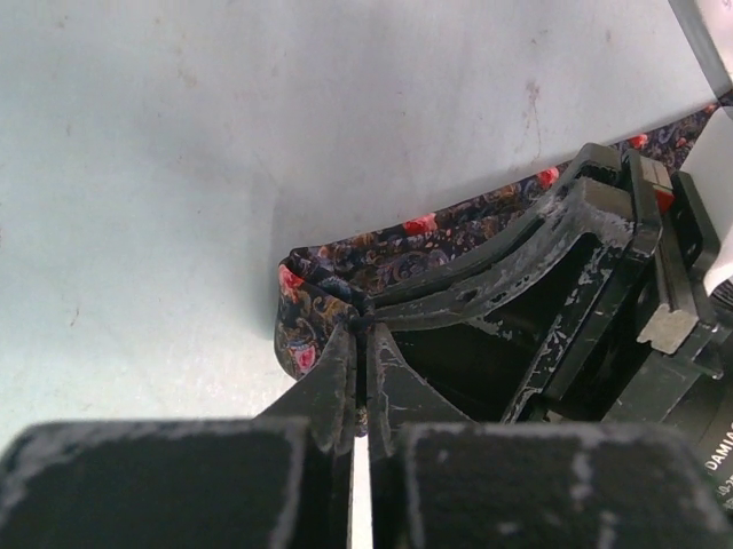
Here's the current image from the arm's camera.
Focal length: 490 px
3D dist point (300, 105) to point (331, 178) = 30mm
point (331, 178)/point (682, 373) farther from lens = point (331, 178)
range point (41, 480) to point (612, 160) = 138mm
point (300, 105) depth = 183mm
deeper of point (41, 480) and point (612, 160) = point (612, 160)
